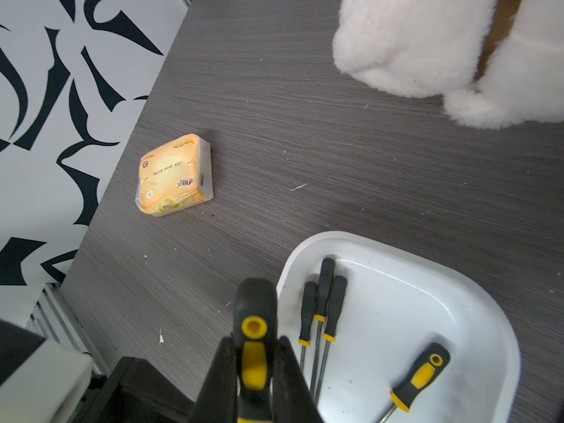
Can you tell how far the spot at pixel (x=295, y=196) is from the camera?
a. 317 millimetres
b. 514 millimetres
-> a
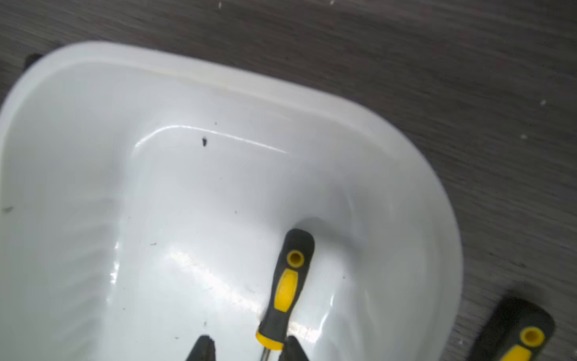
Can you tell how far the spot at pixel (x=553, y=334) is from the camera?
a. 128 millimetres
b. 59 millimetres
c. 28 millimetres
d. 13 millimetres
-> a
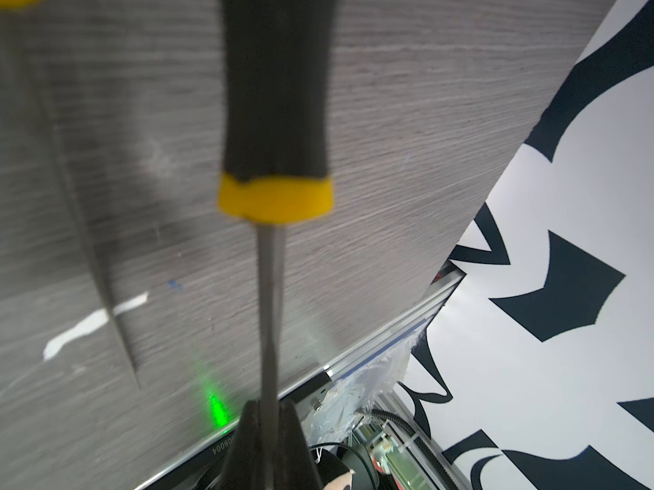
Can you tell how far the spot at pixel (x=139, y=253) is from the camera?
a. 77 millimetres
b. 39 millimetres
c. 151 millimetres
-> a
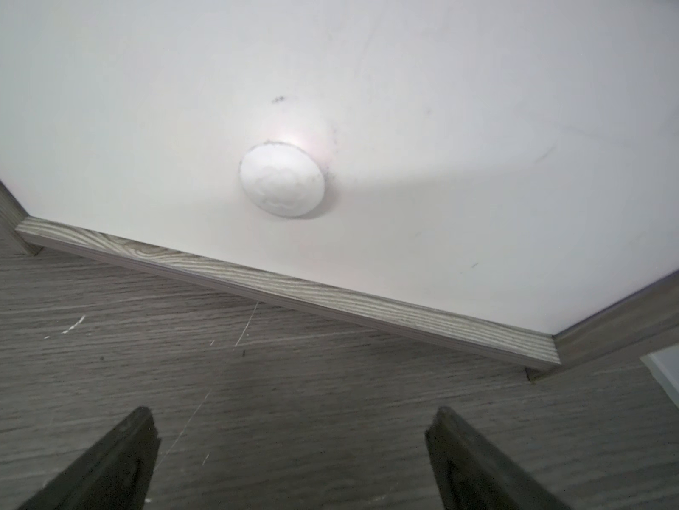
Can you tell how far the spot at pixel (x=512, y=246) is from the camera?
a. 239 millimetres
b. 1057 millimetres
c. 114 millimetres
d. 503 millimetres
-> c
